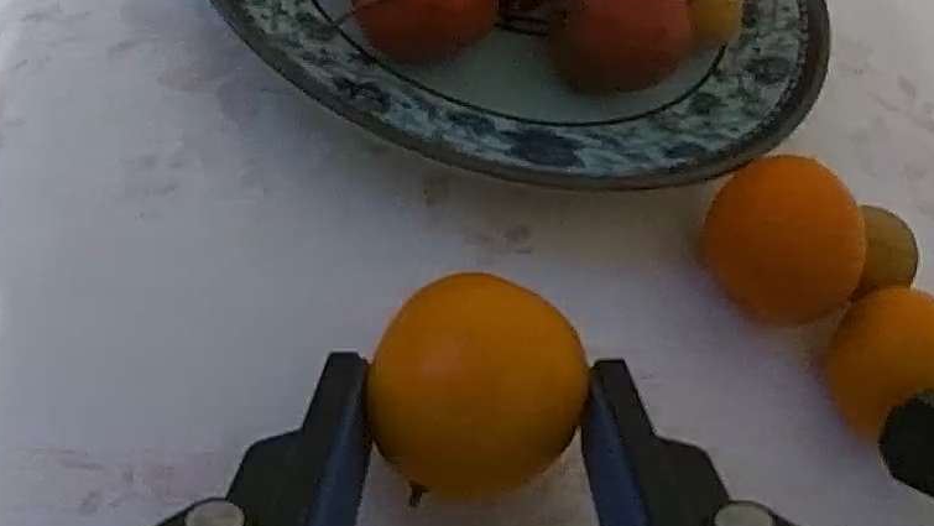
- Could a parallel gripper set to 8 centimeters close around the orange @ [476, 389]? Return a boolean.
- True
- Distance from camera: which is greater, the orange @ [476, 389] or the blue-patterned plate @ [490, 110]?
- The blue-patterned plate.
